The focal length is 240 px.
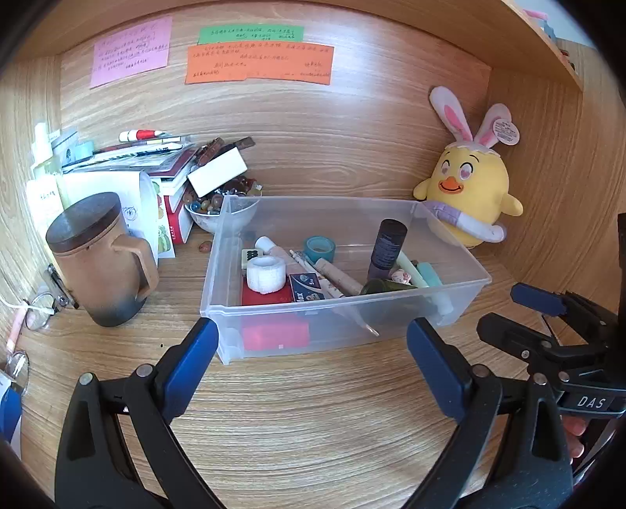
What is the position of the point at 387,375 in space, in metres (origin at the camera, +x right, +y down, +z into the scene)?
(0.066, 0.109, 0.188)

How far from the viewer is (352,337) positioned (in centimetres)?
19.5

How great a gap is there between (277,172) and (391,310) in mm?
278

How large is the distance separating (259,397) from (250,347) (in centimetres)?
4.3

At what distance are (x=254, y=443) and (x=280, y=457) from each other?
2.2 centimetres

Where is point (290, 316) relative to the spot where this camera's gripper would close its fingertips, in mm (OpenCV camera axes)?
(-14, 7, 22)

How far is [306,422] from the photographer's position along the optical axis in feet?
0.496

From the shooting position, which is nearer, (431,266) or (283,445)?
(283,445)

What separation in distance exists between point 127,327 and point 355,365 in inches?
9.13

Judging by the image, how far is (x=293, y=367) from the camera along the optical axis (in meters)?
0.190

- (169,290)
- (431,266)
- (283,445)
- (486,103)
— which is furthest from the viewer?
(486,103)

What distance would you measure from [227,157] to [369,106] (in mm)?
230

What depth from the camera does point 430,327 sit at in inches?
3.76

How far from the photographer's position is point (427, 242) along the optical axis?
0.966 ft

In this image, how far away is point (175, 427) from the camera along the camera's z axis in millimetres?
127

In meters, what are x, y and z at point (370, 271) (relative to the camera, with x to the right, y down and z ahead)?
(0.059, 0.019, 0.240)

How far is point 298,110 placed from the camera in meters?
0.308

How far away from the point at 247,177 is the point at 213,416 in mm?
324

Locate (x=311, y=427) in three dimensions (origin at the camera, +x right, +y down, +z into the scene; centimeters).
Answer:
(-0.1, 13.2, 14.8)

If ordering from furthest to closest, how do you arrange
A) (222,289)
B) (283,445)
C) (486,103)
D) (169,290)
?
(486,103), (169,290), (222,289), (283,445)

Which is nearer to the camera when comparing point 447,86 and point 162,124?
point 162,124

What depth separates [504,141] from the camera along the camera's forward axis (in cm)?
27.4

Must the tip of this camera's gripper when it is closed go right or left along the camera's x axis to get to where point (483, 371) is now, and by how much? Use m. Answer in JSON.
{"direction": "right", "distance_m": 0.060}

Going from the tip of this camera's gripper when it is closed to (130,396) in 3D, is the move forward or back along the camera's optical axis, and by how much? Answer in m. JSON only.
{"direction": "back", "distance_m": 0.082}

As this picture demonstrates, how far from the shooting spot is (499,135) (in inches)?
10.91

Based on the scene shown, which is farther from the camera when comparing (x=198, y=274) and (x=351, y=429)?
(x=198, y=274)

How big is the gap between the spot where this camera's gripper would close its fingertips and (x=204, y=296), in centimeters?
7.1
